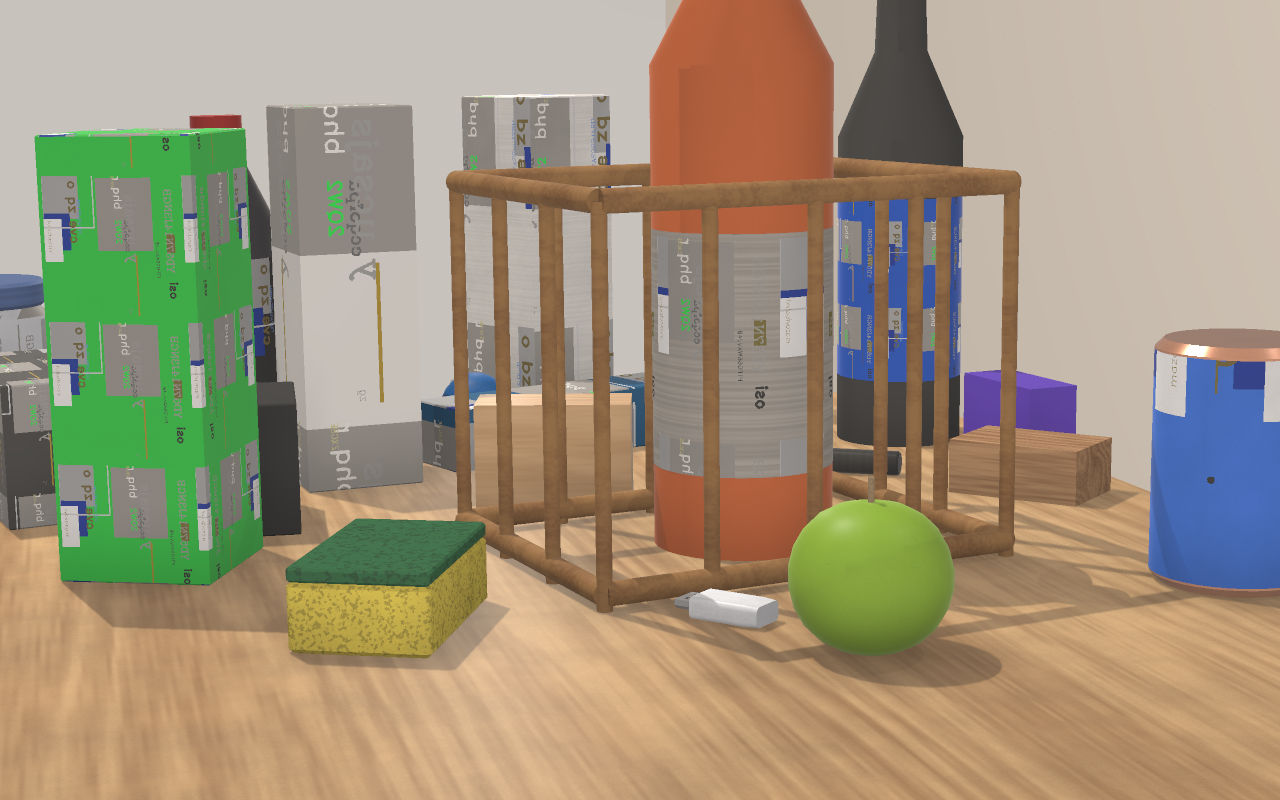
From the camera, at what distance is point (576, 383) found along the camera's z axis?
1.287m

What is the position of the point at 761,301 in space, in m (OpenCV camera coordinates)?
(0.056, -0.046, 0.968)

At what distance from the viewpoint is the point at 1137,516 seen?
42.17 inches

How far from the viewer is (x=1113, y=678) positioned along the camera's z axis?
79.7 cm

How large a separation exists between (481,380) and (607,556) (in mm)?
410

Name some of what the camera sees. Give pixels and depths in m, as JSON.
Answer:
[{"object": "plug", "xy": [729, 608], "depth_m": 0.874}, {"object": "box", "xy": [347, 289], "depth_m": 1.144}]

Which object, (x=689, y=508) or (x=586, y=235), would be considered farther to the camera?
(x=586, y=235)

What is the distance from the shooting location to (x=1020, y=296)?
5.772 metres

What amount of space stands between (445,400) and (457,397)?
0.195 meters

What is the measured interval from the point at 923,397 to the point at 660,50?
0.364 metres

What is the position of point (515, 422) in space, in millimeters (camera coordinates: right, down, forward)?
(-66, 12, 1102)

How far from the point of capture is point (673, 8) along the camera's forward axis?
6820mm

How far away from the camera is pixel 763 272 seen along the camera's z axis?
0.966 metres

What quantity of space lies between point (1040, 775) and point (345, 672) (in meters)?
0.279

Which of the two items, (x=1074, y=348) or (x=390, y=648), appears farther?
(x=1074, y=348)

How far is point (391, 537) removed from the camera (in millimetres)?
888

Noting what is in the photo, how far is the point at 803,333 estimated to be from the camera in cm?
97.9
